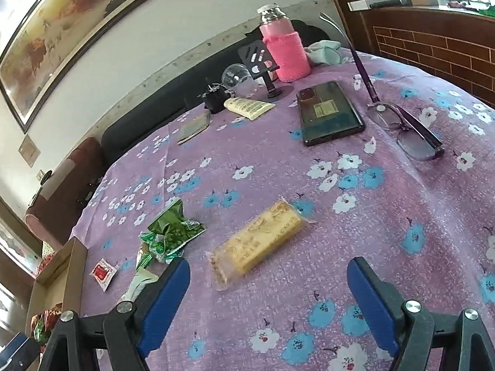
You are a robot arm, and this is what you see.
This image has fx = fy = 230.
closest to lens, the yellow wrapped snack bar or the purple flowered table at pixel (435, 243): the purple flowered table
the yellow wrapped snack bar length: 9.2 cm
